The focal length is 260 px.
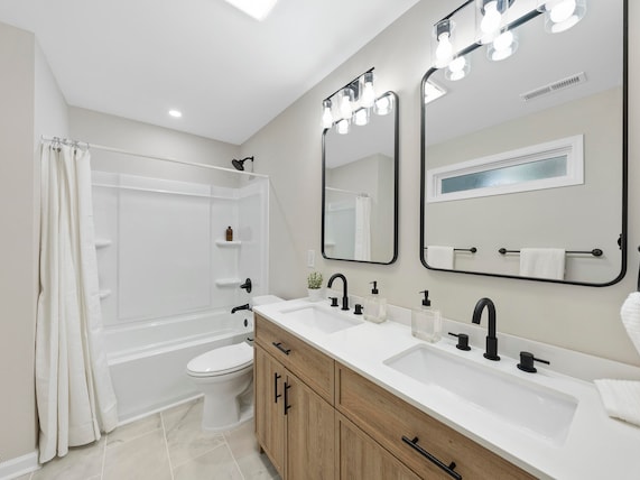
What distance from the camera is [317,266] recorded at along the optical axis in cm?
192

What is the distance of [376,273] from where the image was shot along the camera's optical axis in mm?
1476

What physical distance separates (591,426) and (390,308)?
81 centimetres

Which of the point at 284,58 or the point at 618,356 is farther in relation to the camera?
the point at 284,58

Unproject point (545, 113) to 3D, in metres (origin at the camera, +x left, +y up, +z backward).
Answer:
(-0.79, 0.44, -0.89)

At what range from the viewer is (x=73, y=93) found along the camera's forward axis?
7.01ft

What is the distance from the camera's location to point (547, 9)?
2.89 ft

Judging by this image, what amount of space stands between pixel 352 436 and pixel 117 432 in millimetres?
1889

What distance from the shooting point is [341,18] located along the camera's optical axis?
1.40 m

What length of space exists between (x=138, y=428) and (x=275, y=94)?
2719mm

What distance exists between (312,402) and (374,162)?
126cm

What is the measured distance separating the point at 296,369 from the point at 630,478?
99 cm

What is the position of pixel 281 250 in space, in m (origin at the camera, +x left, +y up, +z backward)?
(0.35, -0.10, -2.35)

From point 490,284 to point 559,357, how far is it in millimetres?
298

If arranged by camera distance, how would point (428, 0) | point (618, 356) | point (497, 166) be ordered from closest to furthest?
point (618, 356) < point (497, 166) < point (428, 0)

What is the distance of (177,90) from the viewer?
2073mm

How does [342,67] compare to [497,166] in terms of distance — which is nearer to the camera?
[497,166]

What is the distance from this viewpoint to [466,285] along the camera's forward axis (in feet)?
3.58

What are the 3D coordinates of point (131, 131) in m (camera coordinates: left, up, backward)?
(1.90, 1.10, -2.60)

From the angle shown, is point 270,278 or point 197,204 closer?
point 270,278

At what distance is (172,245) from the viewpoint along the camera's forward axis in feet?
9.22

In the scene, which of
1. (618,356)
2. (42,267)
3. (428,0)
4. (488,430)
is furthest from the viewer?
(42,267)

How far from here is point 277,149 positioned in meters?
2.45
